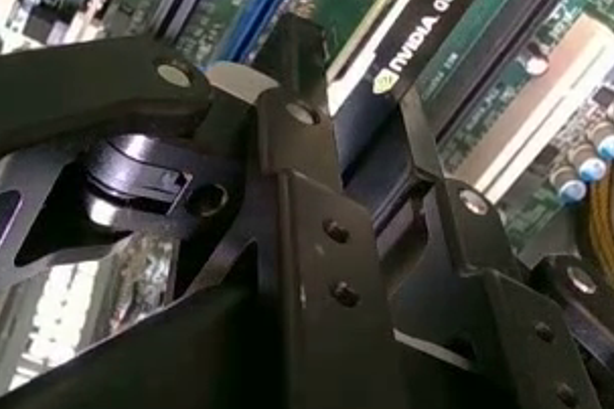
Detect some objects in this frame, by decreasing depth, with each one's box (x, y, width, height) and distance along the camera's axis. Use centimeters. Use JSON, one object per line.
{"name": "cylindrical capacitor", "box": [549, 164, 39, 40], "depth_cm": 23.6}
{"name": "cylindrical capacitor", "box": [567, 144, 41, 38], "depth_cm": 23.3}

